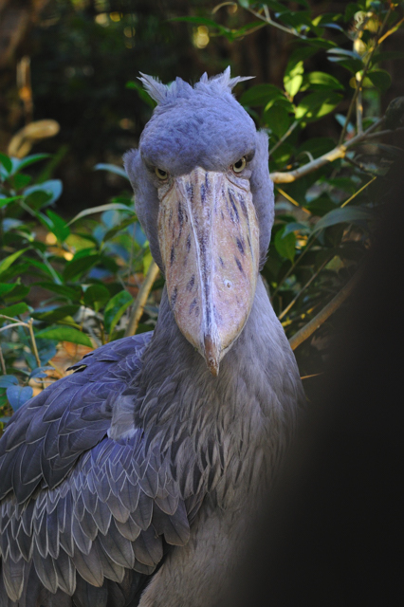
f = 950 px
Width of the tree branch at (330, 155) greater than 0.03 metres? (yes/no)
no

